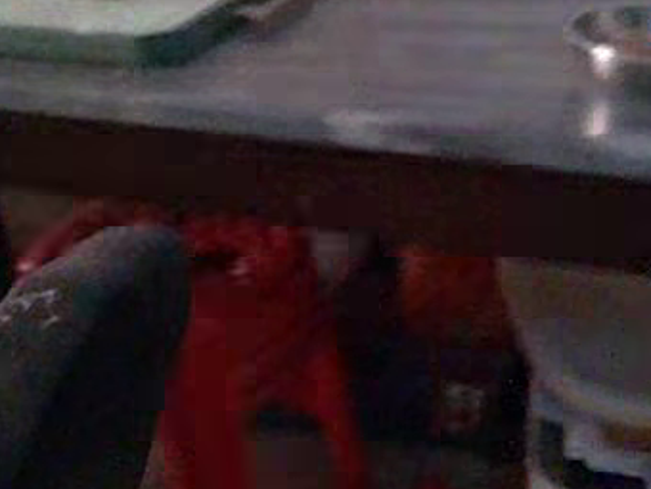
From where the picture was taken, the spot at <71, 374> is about 69 mm away.
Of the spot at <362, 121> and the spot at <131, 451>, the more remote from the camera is the spot at <362, 121>.
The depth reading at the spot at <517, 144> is 382 mm.
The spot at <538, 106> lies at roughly 414 mm from the camera.
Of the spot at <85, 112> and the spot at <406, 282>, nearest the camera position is the spot at <85, 112>.
